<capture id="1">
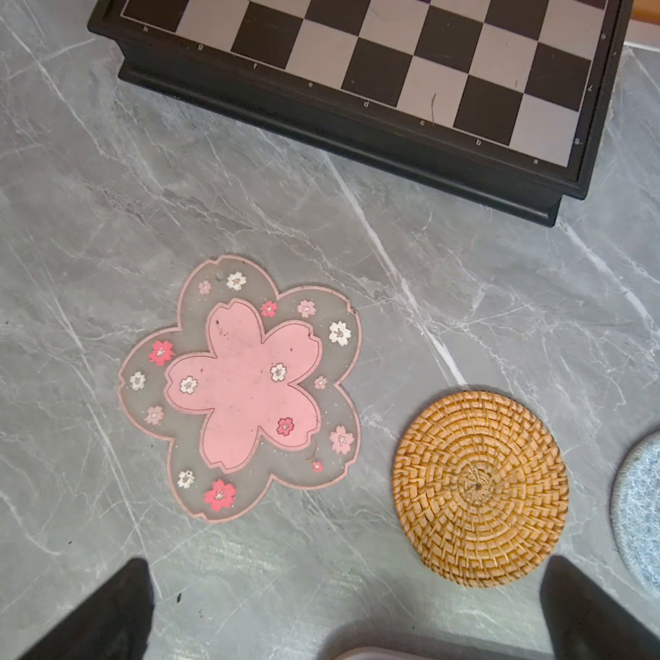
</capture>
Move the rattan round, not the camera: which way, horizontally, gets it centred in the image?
left
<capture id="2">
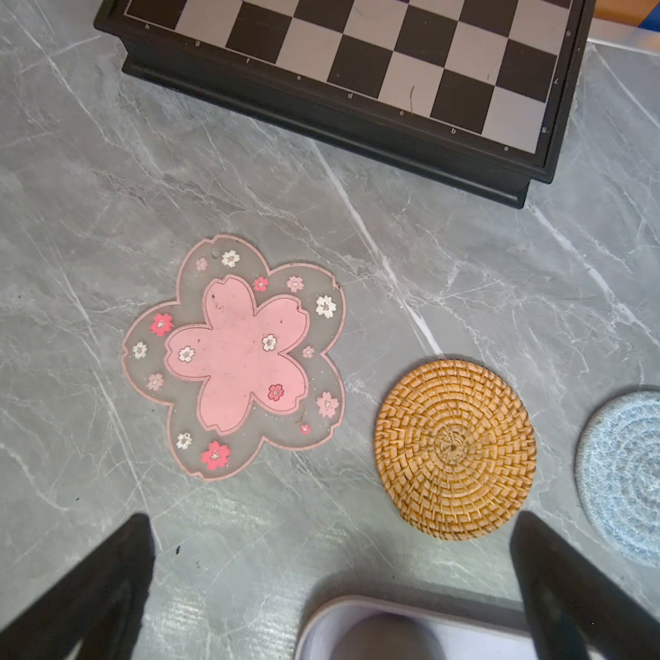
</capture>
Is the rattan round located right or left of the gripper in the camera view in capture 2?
right
